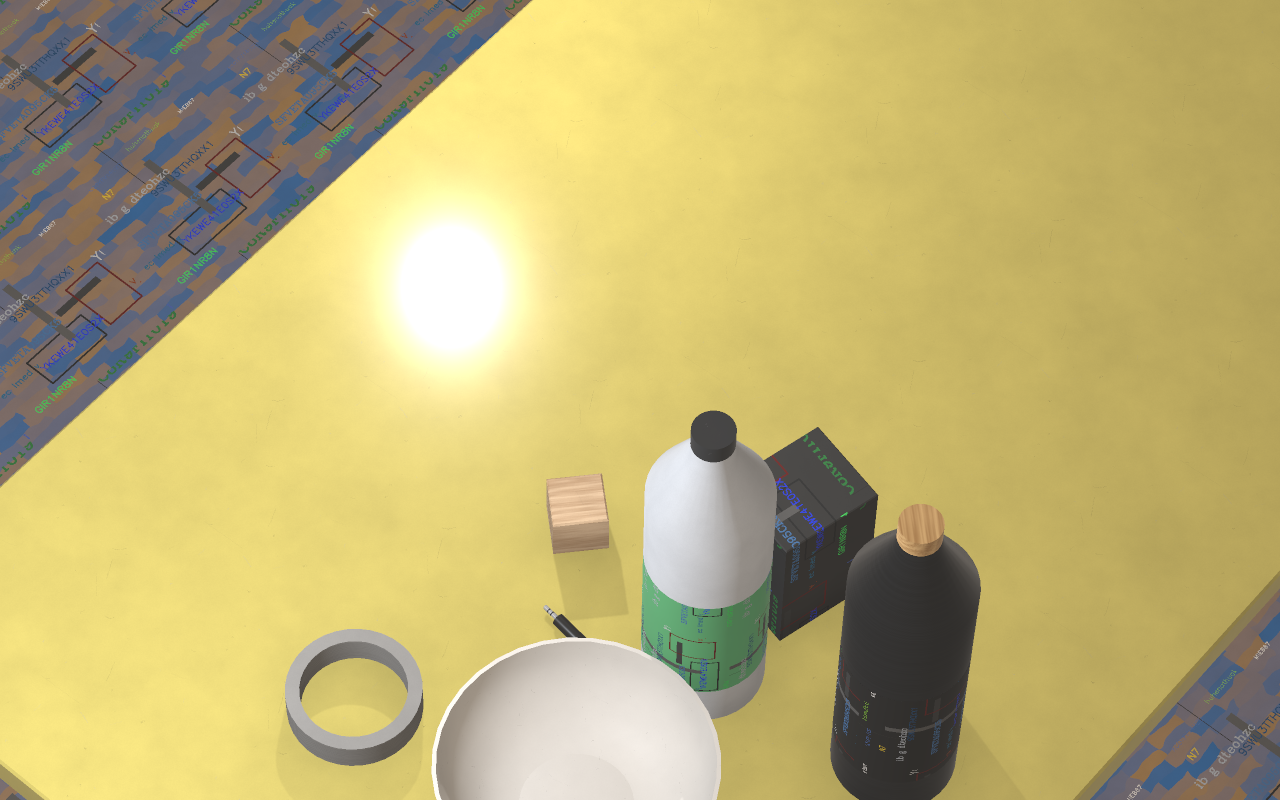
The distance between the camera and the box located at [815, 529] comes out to 3.13m.
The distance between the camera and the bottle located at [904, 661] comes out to 2.98m.
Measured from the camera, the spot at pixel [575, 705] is 3.18m away.
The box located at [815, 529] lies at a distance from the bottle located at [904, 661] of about 0.18m.
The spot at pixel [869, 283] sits 3.39m from the camera.
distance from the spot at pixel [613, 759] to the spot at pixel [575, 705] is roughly 0.05m
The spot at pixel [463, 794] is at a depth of 3.13m.
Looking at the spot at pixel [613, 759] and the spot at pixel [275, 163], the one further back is the spot at pixel [275, 163].
